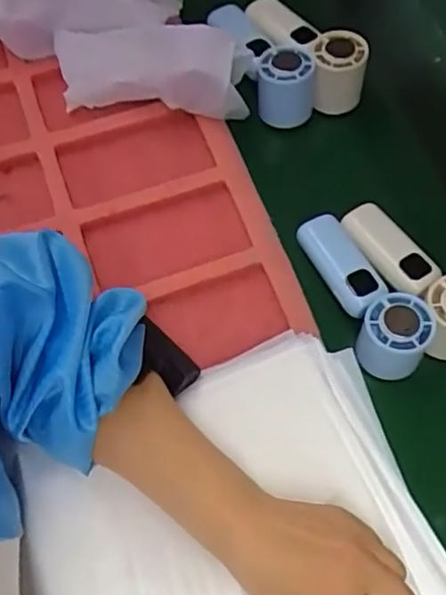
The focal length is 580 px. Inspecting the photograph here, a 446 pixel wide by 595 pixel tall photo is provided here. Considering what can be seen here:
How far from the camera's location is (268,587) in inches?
13.73

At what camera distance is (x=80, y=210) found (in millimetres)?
514

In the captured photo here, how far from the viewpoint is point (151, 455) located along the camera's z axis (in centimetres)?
38.0

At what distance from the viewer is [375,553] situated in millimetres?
358

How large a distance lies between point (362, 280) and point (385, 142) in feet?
0.617

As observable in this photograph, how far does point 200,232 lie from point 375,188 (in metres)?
0.219

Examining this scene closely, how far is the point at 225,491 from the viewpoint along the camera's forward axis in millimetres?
374

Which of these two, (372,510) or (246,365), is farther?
(246,365)

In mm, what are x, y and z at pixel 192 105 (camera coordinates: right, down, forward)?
(-28, -174, 538)

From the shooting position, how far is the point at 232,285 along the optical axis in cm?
50.0

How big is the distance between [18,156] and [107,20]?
150 millimetres

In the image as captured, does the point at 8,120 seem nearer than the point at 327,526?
No

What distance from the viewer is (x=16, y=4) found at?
0.542 metres

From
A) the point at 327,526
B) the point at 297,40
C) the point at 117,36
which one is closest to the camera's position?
the point at 327,526

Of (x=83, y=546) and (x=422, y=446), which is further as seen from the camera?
(x=422, y=446)

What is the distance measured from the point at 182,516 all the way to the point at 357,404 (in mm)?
163

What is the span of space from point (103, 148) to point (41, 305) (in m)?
0.246

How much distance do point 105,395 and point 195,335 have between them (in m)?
0.141

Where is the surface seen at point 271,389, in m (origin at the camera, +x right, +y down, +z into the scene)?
(0.037, 0.071, 0.440)

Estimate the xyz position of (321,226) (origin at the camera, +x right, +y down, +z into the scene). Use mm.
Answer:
(88, -63, 521)

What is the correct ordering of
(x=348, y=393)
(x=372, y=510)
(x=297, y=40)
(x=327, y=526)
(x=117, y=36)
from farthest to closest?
(x=297, y=40), (x=117, y=36), (x=348, y=393), (x=372, y=510), (x=327, y=526)

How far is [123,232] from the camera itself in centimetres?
51.7

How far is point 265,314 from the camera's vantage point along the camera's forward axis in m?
0.488
